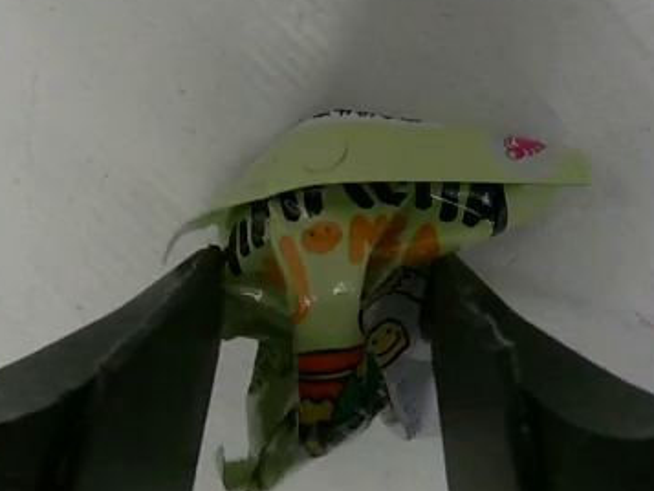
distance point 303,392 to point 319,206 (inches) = 1.3
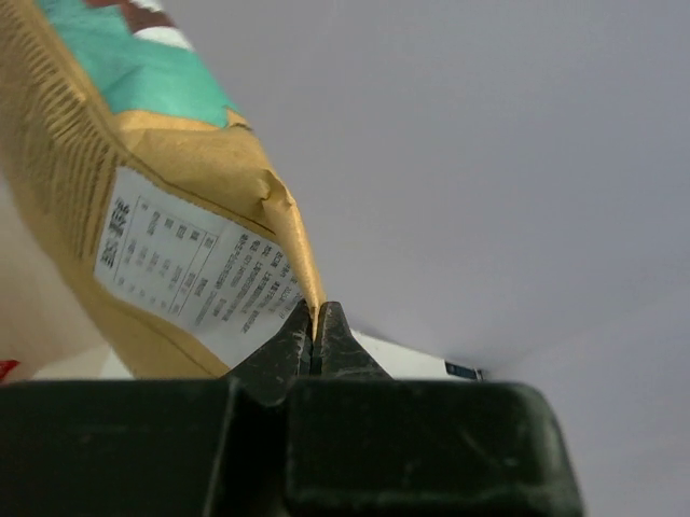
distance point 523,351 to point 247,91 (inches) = 34.0
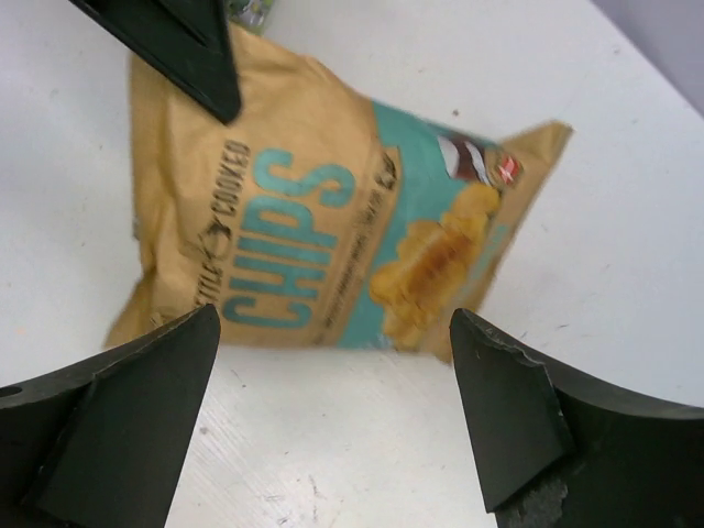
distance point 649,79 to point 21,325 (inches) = 26.0
